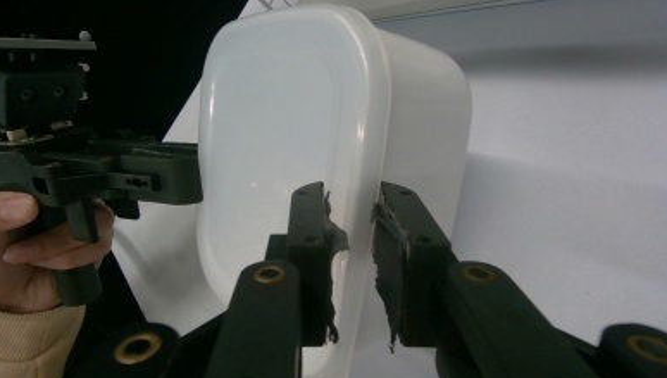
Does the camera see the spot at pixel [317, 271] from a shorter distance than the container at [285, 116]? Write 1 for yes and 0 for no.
1
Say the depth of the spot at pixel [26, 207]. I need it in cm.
Roughly 20.0 cm from the viewpoint.
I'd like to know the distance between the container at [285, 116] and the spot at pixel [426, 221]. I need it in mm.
Roughly 78 mm in a straight line.
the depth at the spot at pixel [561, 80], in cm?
Roughly 17.0 cm from the viewpoint.
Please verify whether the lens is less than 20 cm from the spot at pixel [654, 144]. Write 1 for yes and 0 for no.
1
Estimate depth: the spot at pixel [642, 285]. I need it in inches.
I'd say 4.8 in.
